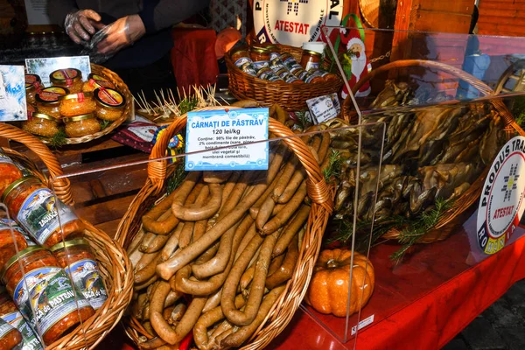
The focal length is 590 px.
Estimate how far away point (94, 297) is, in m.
0.877
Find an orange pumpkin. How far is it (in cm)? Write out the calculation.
Position in the image: (339, 283)
Edge pixels: (312, 306), (367, 259)
Size in pixels = sqrt((367 - 312)^2 + (306 - 259)^2) = 72 px
Actual size: about 13.5 cm
Distance = focal length * actual size / size in pixels = 590 * 13.5 / 72 = 110.6 cm
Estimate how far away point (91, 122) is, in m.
1.554
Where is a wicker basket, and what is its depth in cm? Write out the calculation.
Position in the image: (305, 250)
Edge pixels: (148, 177), (314, 262)
Size in pixels = sqrt((314 - 148)^2 + (262 - 177)^2) = 186 px
Actual size: about 32.6 cm
Distance = focal length * actual size / size in pixels = 590 * 32.6 / 186 = 103.4 cm
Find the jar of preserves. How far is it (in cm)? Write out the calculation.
Position in the image: (81, 269)
Edge pixels: (66, 241), (101, 306)
Size in pixels = sqrt((101 - 66)^2 + (306 - 241)^2) = 74 px
Actual size: about 11.0 cm
Distance = focal length * actual size / size in pixels = 590 * 11.0 / 74 = 87.7 cm
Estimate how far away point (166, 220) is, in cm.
105.4
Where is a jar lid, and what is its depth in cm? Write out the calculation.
Position in the image: (69, 244)
Edge pixels: (49, 248), (87, 241)
Size in pixels = sqrt((87 - 49)^2 + (248 - 241)^2) = 39 px
Actual size: about 5.8 cm
Distance = focal length * actual size / size in pixels = 590 * 5.8 / 39 = 87.7 cm
